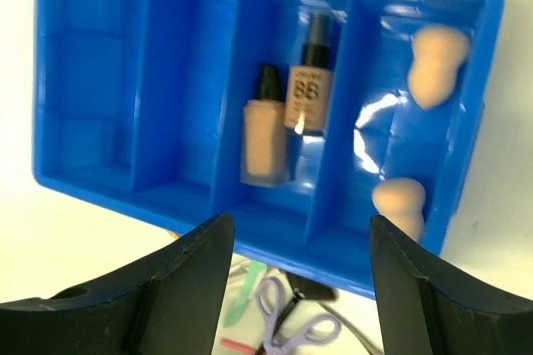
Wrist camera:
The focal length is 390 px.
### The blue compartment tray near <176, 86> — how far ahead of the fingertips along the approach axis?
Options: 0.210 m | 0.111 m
0.210 m

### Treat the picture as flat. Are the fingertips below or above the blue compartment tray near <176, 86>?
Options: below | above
below

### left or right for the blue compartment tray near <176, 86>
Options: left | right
left

